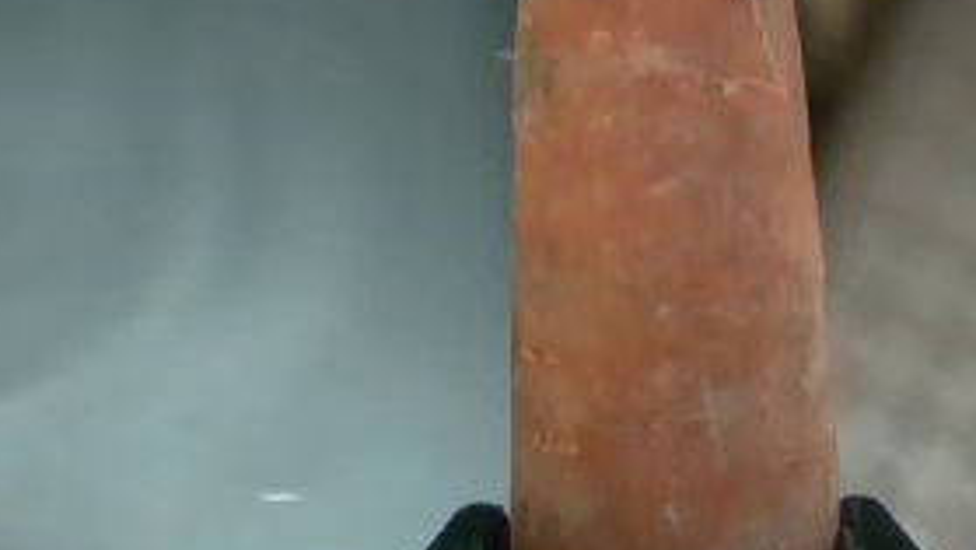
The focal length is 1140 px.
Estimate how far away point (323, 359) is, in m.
0.210
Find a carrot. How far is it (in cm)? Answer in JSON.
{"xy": [669, 373], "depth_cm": 7.8}
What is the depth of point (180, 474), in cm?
20.7
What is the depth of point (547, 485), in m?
0.080
